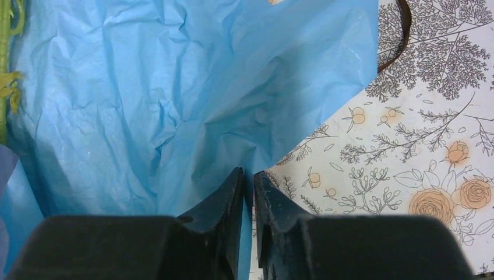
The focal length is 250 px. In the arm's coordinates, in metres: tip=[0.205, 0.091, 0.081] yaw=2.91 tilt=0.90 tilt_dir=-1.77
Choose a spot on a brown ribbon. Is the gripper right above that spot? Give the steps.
Brown ribbon: pixel (407, 26)
Spot straight below the gripper: (252, 165)
Error right in the picture ≈ 0.140 m
Error up in the picture ≈ 0.122 m
Picture right, in the arm's axes = (cos(yaw), sin(yaw)) = (cos(2.91), sin(2.91)) = (-0.973, 0.230)
Picture up, in the arm's axes = (-sin(yaw), cos(yaw)) = (-0.230, -0.973)
Move = error right * picture right + error up * picture up = 0.140 * (-0.973, 0.230) + 0.122 * (-0.230, -0.973) = (-0.164, -0.087) m
Goal = tip + move = (0.205, 0.091) + (-0.164, -0.087) = (0.041, 0.004) m
Length of the move = sqrt((-0.164)^2 + (-0.087)^2) = 0.186 m
Lined up (within 0.02 m)? 0.186 >= 0.02, so no
